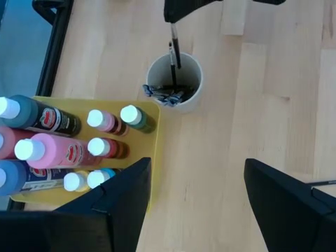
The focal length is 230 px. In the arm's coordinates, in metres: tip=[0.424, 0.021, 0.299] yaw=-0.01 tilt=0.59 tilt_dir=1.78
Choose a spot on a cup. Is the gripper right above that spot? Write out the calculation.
Cup: at (174, 80)
Where the gripper would land: (207, 177)
Offset right in the picture: about -0.047 m
Offset up in the picture: about 0.154 m
Picture right, in the arm's axes = (cos(yaw), sin(yaw)) = (cos(-0.01), sin(-0.01)) = (1.000, -0.010)
Picture up, in the arm's axes = (-sin(yaw), cos(yaw)) = (0.010, 1.000)
Move = offset right * picture right + offset up * picture up = -0.047 * (1.000, -0.010) + 0.154 * (0.010, 1.000) = (-0.045, 0.154) m
Target = tip + move = (0.424, 0.021) + (-0.045, 0.154) = (0.379, 0.175) m
Length of the move = sqrt((-0.045)^2 + 0.154^2) = 0.160 m
Lined up (within 0.02 m)? 0.160 >= 0.02, so no
